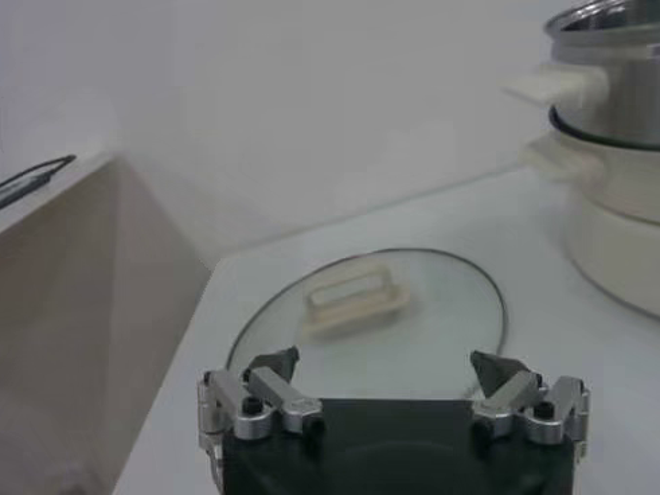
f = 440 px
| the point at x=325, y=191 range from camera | 67 cm |
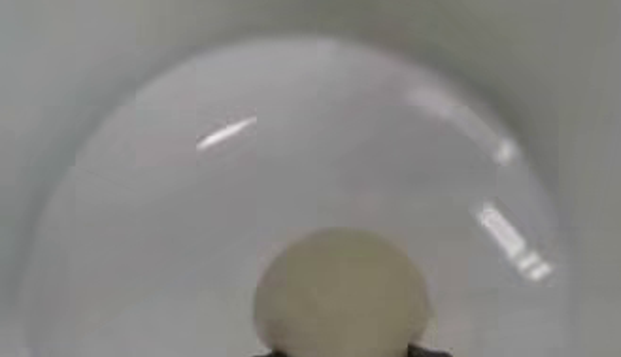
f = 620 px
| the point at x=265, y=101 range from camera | 37 cm |
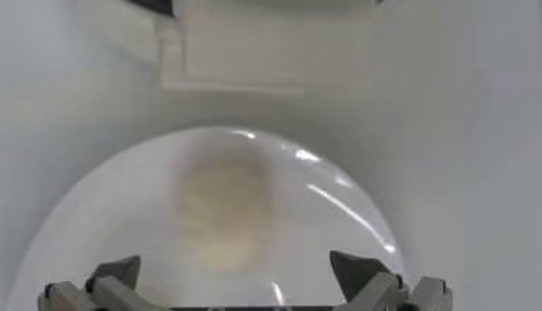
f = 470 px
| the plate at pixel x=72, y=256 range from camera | 33 cm |
